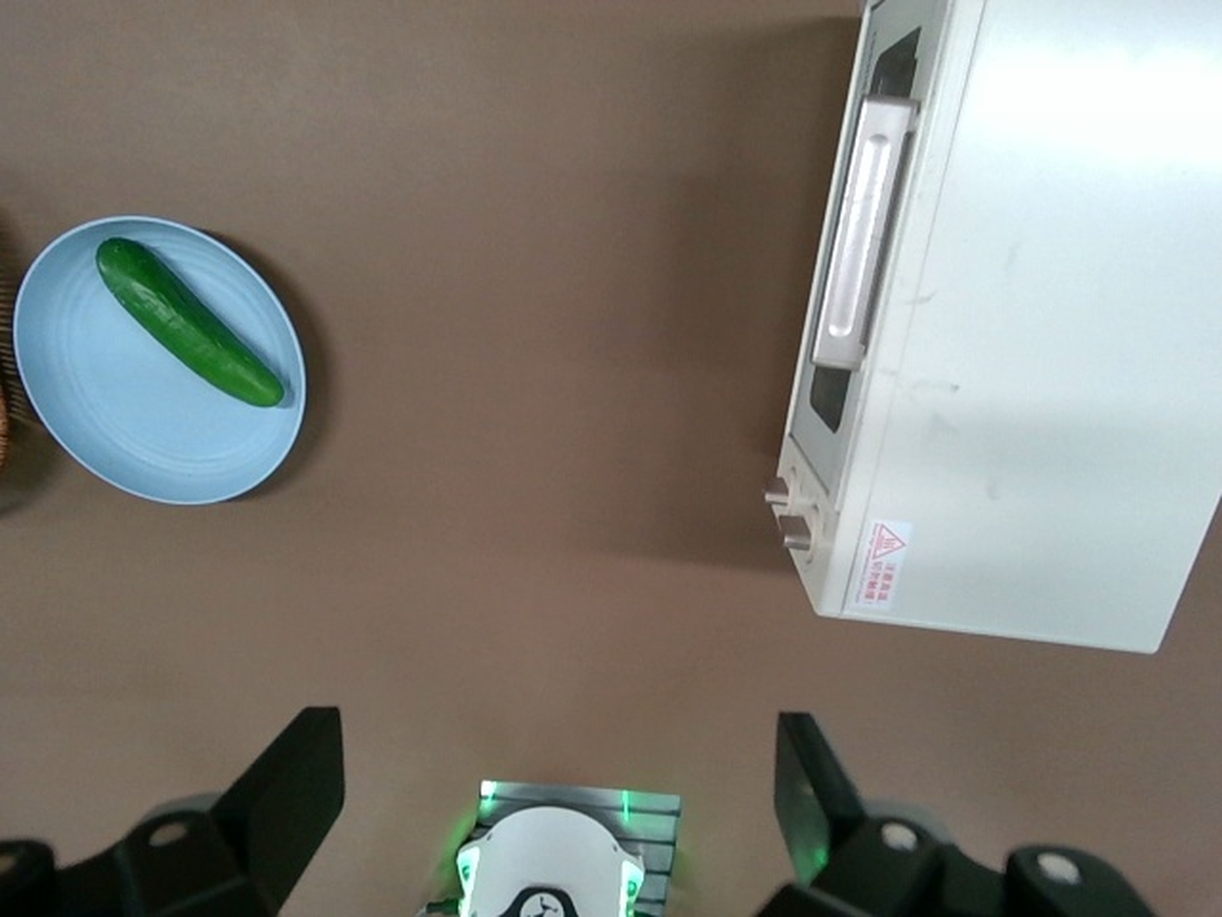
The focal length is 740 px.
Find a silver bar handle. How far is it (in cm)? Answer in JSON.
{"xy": [884, 123], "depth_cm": 35.4}
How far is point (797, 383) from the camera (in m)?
0.553
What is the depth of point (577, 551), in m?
0.639
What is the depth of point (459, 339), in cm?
58.1
